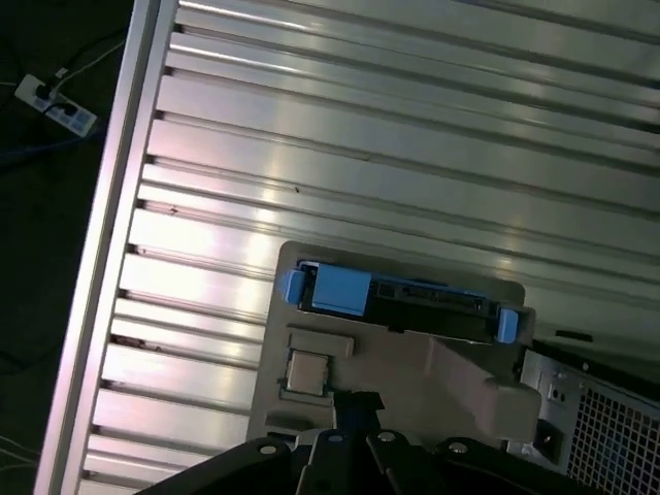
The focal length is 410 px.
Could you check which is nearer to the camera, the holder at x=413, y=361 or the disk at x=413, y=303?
The disk.

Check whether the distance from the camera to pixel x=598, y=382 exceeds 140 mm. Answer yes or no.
Yes.

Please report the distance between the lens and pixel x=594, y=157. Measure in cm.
About 36.9 cm.

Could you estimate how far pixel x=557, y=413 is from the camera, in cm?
About 31.7 cm.

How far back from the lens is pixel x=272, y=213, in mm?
About 360 mm.

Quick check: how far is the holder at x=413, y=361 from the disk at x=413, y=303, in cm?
About 16.4 cm.

